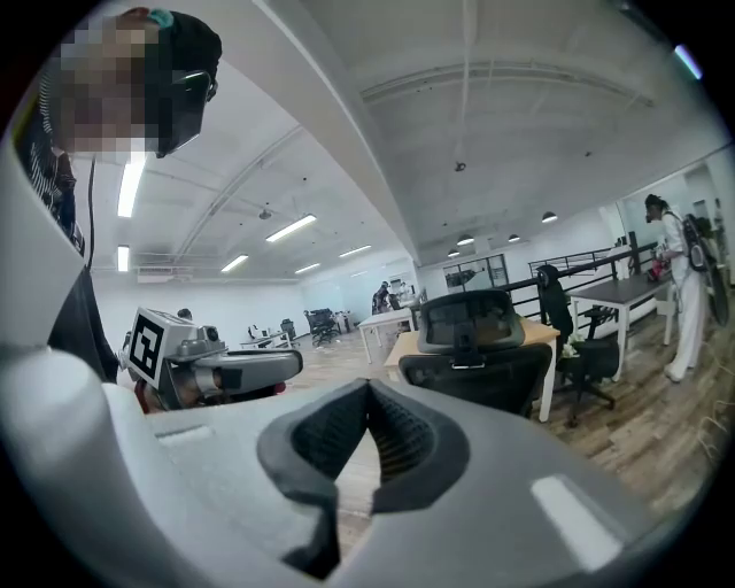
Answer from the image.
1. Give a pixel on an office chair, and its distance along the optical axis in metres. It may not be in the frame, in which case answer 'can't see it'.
(471,373), 0.47 m
